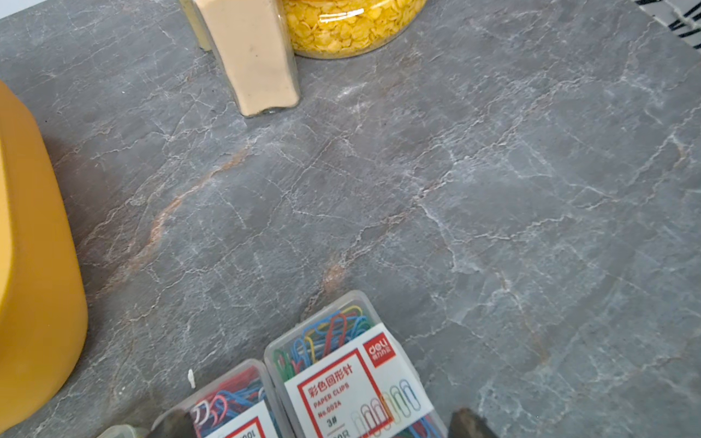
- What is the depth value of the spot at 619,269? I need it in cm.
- ~18.6 cm
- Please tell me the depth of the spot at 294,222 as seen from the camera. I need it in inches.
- ~8.2 in
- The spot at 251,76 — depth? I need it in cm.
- ~21.8 cm
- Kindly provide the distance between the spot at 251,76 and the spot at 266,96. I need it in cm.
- ~1.7 cm
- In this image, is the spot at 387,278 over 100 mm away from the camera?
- yes
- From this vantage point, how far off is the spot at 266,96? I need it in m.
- ~0.233 m
